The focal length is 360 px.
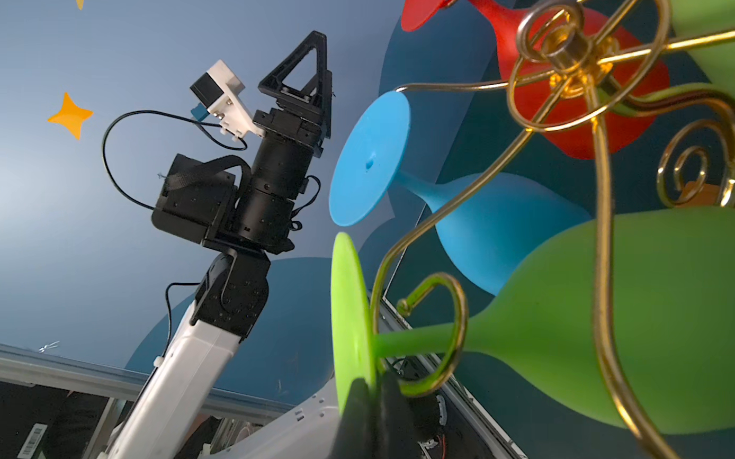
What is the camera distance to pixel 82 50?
0.529 m

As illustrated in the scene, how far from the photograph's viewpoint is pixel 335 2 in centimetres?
64.1

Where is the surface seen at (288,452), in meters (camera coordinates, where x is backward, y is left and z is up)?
(-0.423, 0.087, -0.228)

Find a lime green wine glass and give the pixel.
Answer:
(679, 326)

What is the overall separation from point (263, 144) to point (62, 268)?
49.1 centimetres

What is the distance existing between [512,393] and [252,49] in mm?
642

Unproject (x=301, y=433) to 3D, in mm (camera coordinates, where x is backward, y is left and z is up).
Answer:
(-432, 75, -213)

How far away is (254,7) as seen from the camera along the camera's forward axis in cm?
59.6

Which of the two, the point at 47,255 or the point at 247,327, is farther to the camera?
the point at 47,255

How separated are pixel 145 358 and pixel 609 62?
0.809 meters

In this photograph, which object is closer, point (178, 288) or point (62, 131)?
point (62, 131)

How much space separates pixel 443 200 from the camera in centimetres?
22.1

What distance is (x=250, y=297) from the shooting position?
1.213ft

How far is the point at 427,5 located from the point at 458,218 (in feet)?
0.400

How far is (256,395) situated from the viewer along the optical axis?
2.603 ft

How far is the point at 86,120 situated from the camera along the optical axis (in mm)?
557

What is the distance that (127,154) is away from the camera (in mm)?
591

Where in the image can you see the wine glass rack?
[564,41]

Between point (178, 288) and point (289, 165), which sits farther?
point (178, 288)
